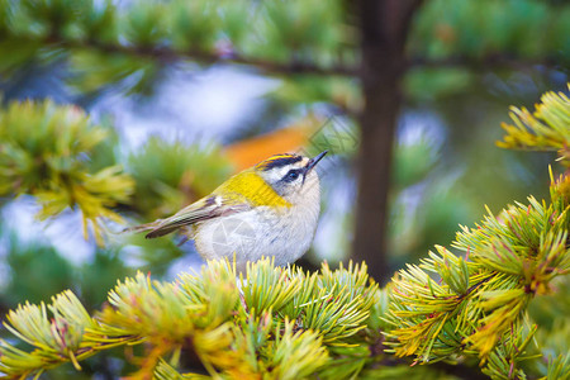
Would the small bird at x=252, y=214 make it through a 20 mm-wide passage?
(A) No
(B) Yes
A
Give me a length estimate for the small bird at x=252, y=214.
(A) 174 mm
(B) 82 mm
B
